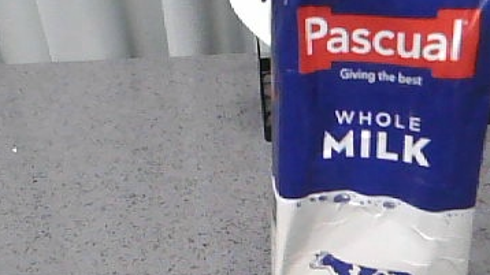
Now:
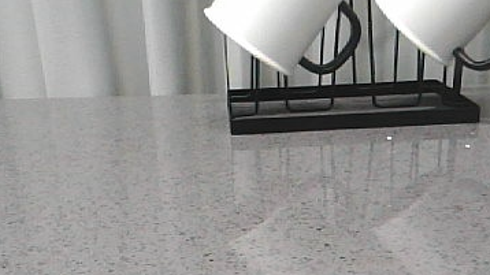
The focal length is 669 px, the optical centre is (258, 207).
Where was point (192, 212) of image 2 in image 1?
out of view
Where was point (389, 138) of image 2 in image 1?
hidden
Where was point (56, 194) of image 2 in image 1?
[64, 262]
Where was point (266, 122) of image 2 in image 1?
hidden
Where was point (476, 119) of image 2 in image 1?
out of view
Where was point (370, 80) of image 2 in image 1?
hidden
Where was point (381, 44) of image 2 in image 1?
out of view
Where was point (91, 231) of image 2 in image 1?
out of view
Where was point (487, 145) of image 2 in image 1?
out of view
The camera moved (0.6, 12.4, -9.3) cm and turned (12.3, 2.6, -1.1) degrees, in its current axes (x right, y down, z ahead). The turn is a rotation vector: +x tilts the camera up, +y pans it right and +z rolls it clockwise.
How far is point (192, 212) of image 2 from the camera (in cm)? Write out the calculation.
In image 1: out of view, so can't triangulate
Estimated depth ≈ 43.3 cm
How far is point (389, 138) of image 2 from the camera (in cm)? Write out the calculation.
In image 1: hidden, so can't triangulate
Estimated depth ≈ 57.2 cm
